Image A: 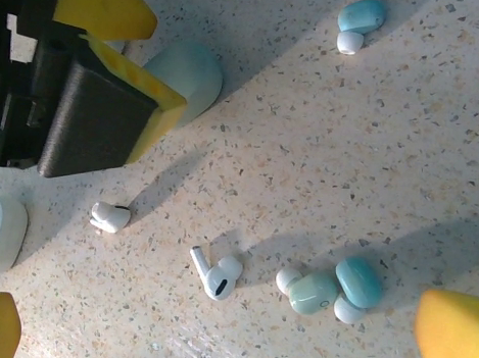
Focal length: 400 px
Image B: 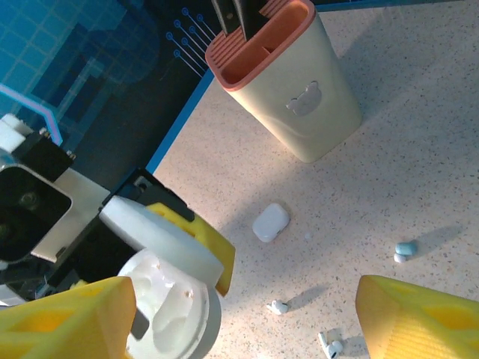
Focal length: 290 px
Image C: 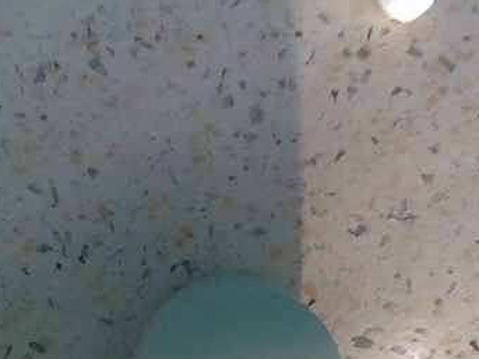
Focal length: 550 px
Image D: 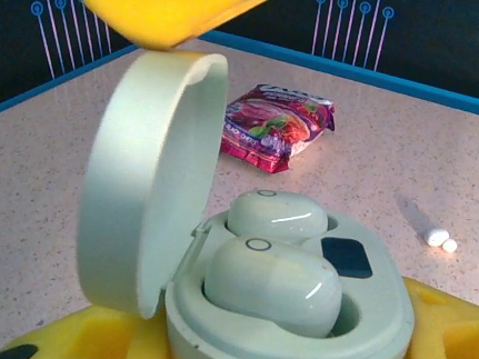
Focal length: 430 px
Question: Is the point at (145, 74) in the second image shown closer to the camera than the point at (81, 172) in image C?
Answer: nope

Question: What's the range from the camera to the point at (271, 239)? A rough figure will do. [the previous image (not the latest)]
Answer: 12 cm

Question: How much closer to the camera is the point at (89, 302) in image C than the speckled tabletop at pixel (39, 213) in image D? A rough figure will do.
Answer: 27 cm

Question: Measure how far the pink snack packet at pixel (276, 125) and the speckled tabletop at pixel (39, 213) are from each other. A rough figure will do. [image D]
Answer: 23 cm

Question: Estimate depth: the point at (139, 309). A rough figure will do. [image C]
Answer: 12 cm

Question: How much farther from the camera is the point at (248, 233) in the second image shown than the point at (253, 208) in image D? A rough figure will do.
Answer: 41 cm

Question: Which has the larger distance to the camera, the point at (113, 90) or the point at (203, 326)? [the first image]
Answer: the point at (203, 326)

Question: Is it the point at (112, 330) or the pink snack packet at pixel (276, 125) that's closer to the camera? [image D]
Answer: the point at (112, 330)

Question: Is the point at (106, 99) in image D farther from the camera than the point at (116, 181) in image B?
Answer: nope

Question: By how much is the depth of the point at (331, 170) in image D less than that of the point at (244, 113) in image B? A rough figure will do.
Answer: 17 cm

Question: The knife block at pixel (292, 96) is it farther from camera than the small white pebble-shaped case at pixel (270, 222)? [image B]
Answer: nope

